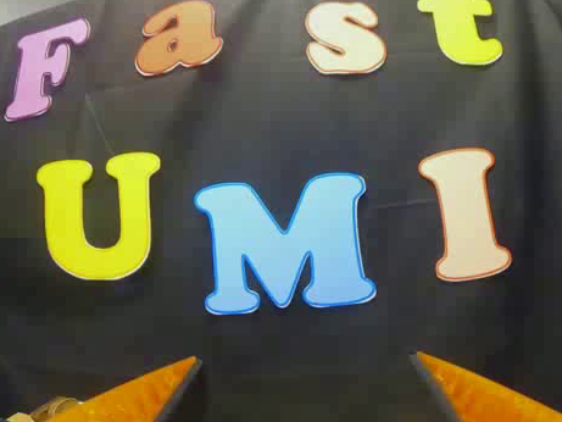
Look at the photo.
Find the real distance, not the image one, between the spot at pixel (228, 198) and the spot at pixel (357, 317).
Answer: 39.3 cm
What distance is the spot at pixel (78, 377) from the camera at?
Answer: 77.9 cm
Is it more than 40 cm from the camera to the spot at pixel (357, 317)?
Answer: yes
Estimate the distance between the camera and the spot at pixel (101, 305).
Answer: 80.4 cm
Order the spot at pixel (482, 389) and the spot at pixel (228, 198) by distance to the camera: which is closest?
Answer: the spot at pixel (482, 389)
Measure the spot at pixel (482, 389) to the spot at pixel (78, 377), straight line.
Answer: 95.9 cm
